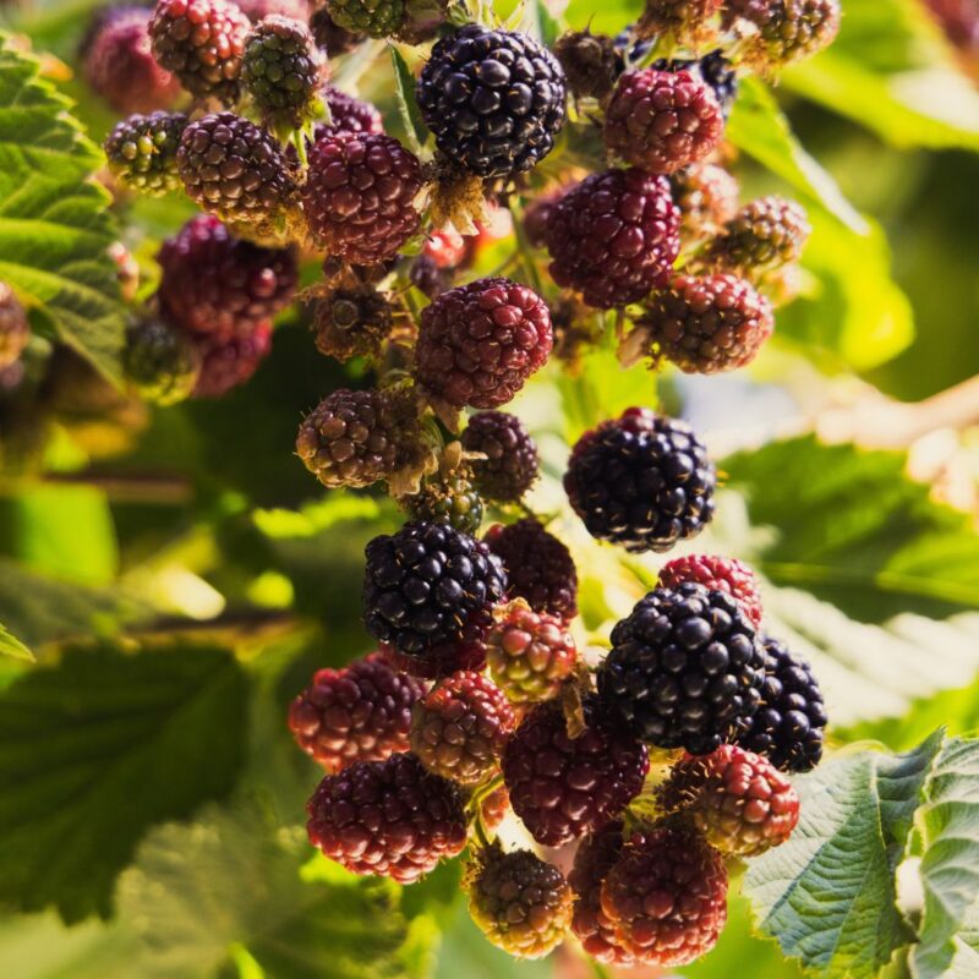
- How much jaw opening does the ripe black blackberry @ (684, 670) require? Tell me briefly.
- About 2.1 centimeters.
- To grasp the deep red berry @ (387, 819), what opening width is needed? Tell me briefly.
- 1.6 centimeters, roughly.
